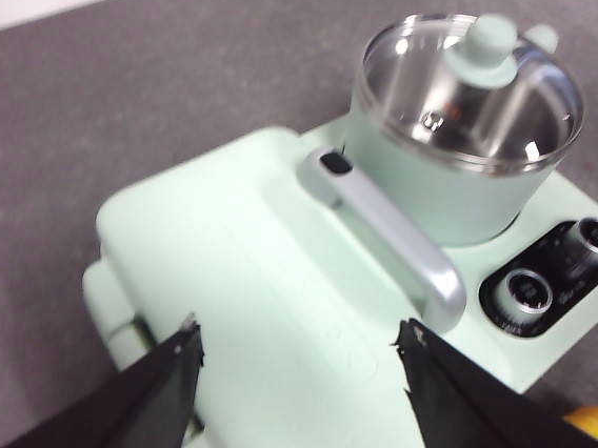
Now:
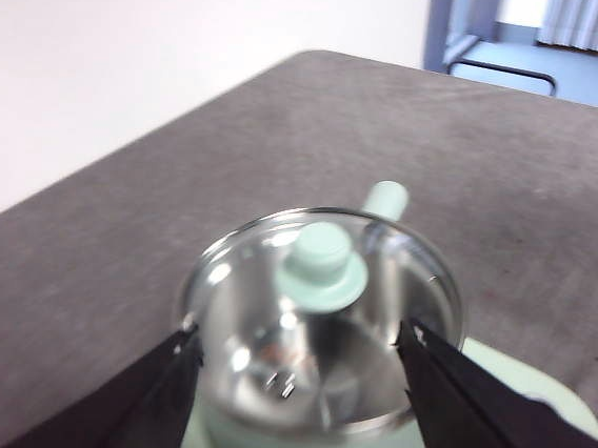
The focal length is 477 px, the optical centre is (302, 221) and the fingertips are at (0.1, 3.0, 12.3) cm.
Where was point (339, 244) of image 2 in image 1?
[510, 35]
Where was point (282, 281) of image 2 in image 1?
[450, 60]
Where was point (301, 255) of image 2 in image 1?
[477, 36]
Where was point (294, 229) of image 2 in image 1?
[463, 29]
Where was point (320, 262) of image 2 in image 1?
[489, 45]
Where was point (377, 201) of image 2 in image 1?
[537, 33]
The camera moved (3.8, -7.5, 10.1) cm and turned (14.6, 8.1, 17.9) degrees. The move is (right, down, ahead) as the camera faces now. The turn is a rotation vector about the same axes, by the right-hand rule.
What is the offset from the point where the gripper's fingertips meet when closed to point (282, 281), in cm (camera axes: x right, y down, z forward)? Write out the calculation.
In image 1: (450, 60)
Lens distortion: small
With the camera's turn undone = (450, 60) rotated by (-14.6, -8.1, -17.9) degrees = (340, 164)
Disparity in y = 164 - 281 = -117 px
Pixels from centre = 164 - 221 = -57 px
Depth = (focal length * move down - pixels from centre * move ahead) / disparity = (477 * (-7.5) - (-57) * 10.1) / (-117) = (-3577.5 - (-575.7)) / (-117) = -3001.8 / (-117) = 25.7 cm
Right of the camera = (x - centre x) * depth / focal length = (282 - 302) * 25.7 / 477 = -1.1 cm
Down from the camera = (y - centre y) * depth / focal length = (281 - 221) * 25.7 / 477 = 3.2 cm
From the fingertips = (right, down, depth) - fingertips = (-1.1, 3.2, 25.7) - (0.1, 3.0, 12.3) = (-1.2, 0.2, 13.4) cm
Between the fingers? no
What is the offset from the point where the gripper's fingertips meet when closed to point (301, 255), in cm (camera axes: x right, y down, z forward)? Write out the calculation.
In image 1: (477, 36)
Lens distortion: small
With the camera's turn undone = (477, 36) rotated by (-14.6, -8.1, -17.9) degrees = (355, 138)
Disparity in y = 138 - 255 = -117 px
Pixels from centre = 138 - 221 = -83 px
Depth = (focal length * move down - pixels from centre * move ahead) / disparity = (477 * (-7.5) - (-83) * 10.1) / (-117) = (-3577.5 - (-838.3)) / (-117) = -2739.2 / (-117) = 23.4 cm
Right of the camera = (x - centre x) * depth / focal length = (301 - 302) * 23.4 / 477 = 0.0 cm
Down from the camera = (y - centre y) * depth / focal length = (255 - 221) * 23.4 / 477 = 1.7 cm
From the fingertips = (right, down, depth) - fingertips = (0.0, 1.7, 23.4) - (0.1, 3.0, 12.3) = (-0.1, -1.3, 11.1) cm
Between the fingers? no
